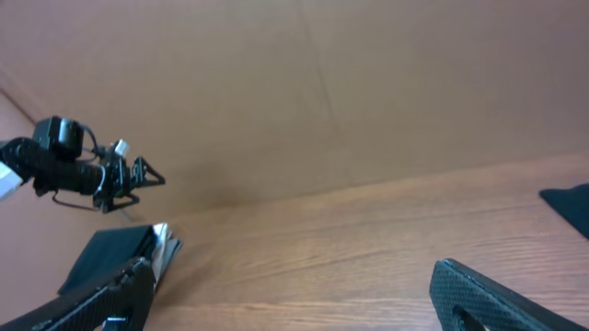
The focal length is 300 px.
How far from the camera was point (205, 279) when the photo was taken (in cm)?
78.6

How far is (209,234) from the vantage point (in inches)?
37.37

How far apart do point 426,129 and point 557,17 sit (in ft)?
1.04

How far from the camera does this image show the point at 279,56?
71.0cm

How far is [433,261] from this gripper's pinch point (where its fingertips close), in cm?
60.7

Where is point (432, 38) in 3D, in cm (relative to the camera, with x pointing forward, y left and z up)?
(63.4, -30.0, 27.0)

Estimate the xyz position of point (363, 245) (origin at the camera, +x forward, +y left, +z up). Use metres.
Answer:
(0.699, -0.169, -0.192)

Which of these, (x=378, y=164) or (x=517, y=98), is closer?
(x=517, y=98)

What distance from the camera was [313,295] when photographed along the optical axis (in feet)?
2.08

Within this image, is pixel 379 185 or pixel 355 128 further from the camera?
pixel 379 185

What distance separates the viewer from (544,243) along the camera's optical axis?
555 mm

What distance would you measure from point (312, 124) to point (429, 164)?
0.34m

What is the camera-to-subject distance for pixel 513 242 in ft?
1.89

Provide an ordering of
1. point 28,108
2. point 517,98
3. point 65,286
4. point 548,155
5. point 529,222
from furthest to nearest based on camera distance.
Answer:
point 28,108 > point 65,286 > point 548,155 > point 517,98 > point 529,222

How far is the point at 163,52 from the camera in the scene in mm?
750

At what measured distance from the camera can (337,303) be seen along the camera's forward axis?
0.60m

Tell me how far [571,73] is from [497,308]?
819mm

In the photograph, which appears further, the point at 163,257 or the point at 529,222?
the point at 163,257

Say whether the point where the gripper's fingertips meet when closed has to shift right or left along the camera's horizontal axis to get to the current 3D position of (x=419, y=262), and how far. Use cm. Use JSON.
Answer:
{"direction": "right", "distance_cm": 26.3}

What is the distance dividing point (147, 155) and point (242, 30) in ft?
1.75

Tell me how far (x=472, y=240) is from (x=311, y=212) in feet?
1.33

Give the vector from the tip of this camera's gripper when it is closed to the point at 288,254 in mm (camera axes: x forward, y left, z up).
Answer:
(665, 8, -194)

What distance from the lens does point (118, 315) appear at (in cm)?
7.9

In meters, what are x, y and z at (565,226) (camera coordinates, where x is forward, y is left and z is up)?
(0.567, -0.525, -0.120)

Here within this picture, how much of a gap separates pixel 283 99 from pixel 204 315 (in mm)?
556

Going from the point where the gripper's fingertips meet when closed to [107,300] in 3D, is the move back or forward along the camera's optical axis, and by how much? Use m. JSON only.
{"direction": "back", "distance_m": 0.023}

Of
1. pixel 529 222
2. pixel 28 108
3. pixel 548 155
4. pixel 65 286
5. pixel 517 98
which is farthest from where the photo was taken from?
pixel 28 108
